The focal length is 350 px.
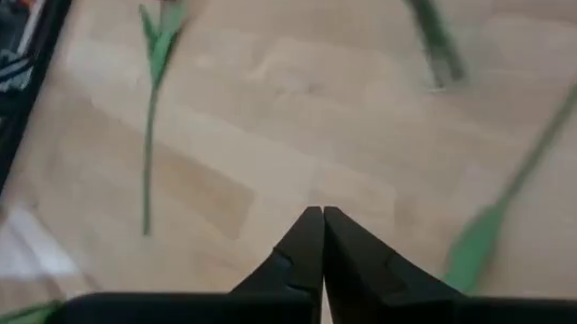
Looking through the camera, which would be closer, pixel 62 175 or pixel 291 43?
pixel 291 43

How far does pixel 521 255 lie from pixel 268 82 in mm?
237

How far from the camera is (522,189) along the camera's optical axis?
7.98 inches

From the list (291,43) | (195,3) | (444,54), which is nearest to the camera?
(444,54)

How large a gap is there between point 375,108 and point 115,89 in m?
0.375

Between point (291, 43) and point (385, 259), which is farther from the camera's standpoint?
point (291, 43)

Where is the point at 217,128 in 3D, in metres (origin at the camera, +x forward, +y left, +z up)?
(0.353, 0.071, 0.034)

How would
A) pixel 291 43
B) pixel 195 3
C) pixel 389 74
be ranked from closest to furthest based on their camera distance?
pixel 389 74
pixel 291 43
pixel 195 3

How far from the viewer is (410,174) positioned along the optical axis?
24.0 centimetres

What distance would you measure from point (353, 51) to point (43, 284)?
517 mm

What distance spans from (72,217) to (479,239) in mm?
493

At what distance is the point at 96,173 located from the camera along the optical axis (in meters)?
0.467

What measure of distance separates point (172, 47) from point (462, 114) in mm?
336

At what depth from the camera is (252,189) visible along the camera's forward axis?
1.031 ft

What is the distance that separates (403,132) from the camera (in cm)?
24.8

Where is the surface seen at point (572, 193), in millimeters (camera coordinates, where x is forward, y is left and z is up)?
(190, -157, -17)

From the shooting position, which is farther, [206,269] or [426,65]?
[206,269]

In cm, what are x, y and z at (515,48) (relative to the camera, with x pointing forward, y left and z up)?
(21.8, -14.4, 7.2)

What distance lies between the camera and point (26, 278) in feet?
1.711

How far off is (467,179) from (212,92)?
25.7 cm

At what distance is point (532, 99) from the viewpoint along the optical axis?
0.208 m

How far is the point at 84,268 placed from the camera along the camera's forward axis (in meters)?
0.441

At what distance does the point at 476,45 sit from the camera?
0.757 ft
